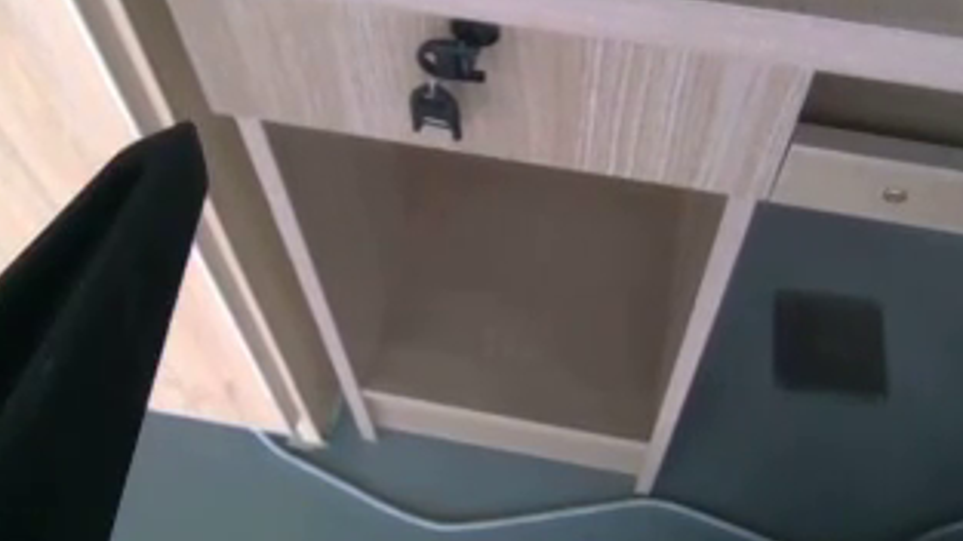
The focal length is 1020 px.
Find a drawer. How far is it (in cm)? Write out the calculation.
Position in the image: (610, 109)
Opposite edges: (186, 41), (785, 134)
Size in pixels = sqrt((785 - 186)^2 + (134 - 41)^2) = 606 px
Actual size ≈ 29.2 cm
Distance from the camera = focal length * actual size / size in pixels = 1020 * 29.2 / 606 = 49.1 cm
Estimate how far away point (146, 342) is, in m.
0.111
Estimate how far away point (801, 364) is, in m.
1.084
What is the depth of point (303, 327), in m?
0.867
